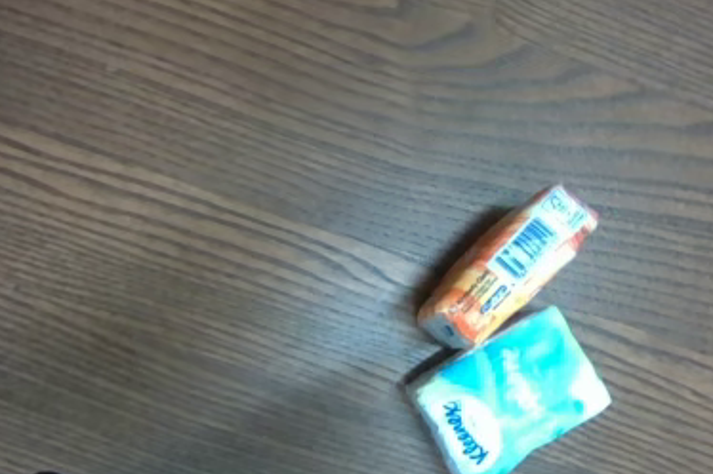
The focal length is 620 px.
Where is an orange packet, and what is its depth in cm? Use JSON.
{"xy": [523, 250], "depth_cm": 24.7}
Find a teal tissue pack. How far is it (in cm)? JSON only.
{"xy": [515, 391], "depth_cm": 26.3}
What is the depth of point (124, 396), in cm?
27.2
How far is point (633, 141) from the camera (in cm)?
31.1
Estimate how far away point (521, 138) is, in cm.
30.3
